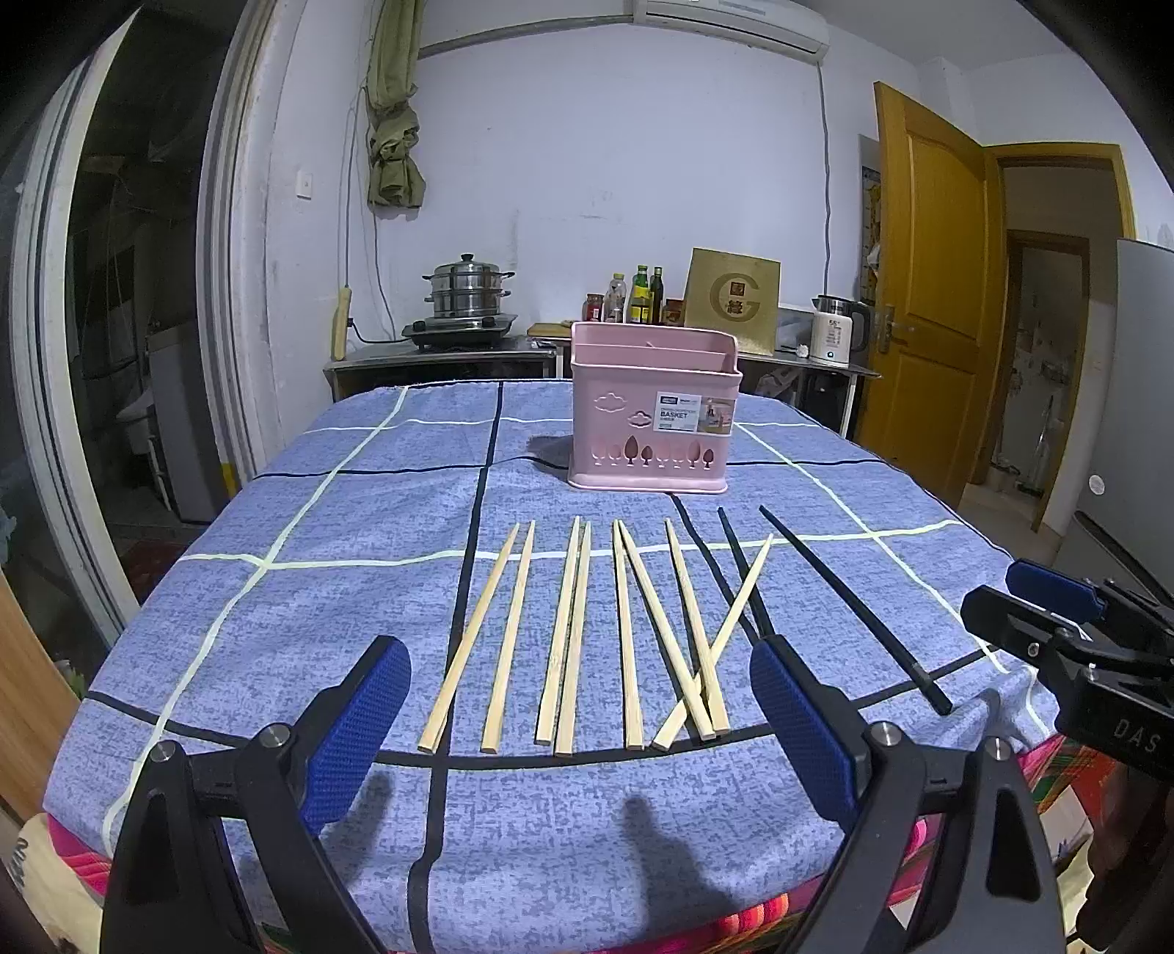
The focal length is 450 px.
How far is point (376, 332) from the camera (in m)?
1.498
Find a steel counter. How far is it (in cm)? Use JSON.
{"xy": [439, 359], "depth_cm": 123.0}
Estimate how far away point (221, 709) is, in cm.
15.9
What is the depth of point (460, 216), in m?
1.434
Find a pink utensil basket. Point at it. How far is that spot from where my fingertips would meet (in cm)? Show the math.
Where the fingertips would meet: pixel (581, 631), depth: about 13.1 cm
Pink utensil basket: pixel (653, 408), depth: about 36.7 cm
Forward = object depth - fingertip depth = 36.7 - 13.1 = 23.6 cm
Right of the fingertips: about 5.9 cm
Down from the fingertips: about -12.3 cm
Total distance = sqrt(forward^2 + right^2 + down^2) = sqrt(23.6^2 + 5.9^2 + (-12.3)^2) = 27.3 cm
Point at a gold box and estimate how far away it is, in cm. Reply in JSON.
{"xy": [730, 300], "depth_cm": 119.7}
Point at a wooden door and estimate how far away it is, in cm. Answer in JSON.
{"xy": [931, 294], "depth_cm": 119.1}
